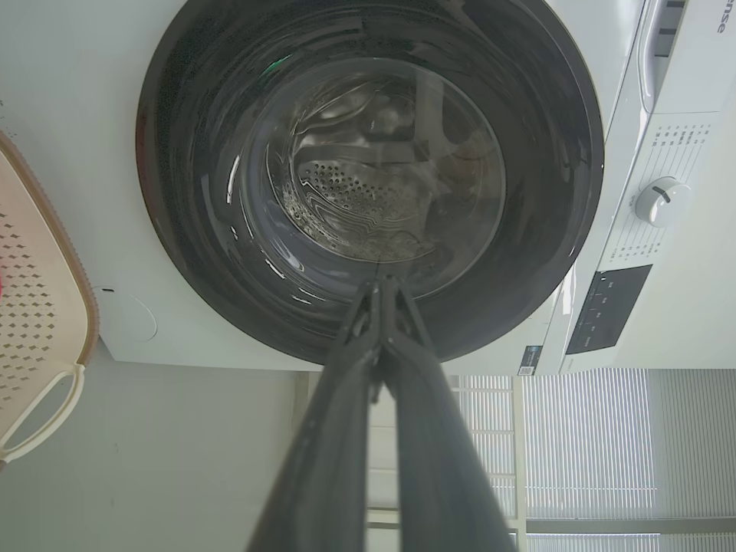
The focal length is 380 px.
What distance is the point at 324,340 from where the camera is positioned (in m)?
0.53

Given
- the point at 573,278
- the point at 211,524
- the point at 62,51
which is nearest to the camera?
the point at 62,51

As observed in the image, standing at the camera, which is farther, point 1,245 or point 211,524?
point 211,524

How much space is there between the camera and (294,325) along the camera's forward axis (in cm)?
52.6

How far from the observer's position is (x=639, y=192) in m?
0.41

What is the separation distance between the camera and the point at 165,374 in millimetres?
850

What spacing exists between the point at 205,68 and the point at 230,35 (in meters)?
0.04

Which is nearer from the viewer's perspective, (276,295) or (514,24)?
(514,24)

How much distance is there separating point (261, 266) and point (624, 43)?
462mm

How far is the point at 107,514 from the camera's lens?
0.69m

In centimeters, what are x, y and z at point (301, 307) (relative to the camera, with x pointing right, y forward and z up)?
(-9.0, 51.8, -4.3)

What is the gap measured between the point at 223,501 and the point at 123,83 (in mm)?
1144

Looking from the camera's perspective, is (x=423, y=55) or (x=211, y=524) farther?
(x=211, y=524)

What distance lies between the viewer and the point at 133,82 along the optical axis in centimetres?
38.9

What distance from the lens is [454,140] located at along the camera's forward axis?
417mm

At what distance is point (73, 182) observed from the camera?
1.520ft

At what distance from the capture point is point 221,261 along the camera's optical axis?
47.4cm

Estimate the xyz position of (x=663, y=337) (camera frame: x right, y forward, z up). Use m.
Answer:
(0.479, 0.573, -0.101)

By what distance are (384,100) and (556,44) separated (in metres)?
0.18

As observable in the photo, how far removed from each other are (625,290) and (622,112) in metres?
0.26

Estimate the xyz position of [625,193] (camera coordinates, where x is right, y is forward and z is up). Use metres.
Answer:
(0.300, 0.413, 0.096)

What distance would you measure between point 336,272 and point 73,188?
34.5 cm

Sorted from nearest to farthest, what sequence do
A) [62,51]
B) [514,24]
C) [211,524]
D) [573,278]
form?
[514,24]
[62,51]
[573,278]
[211,524]
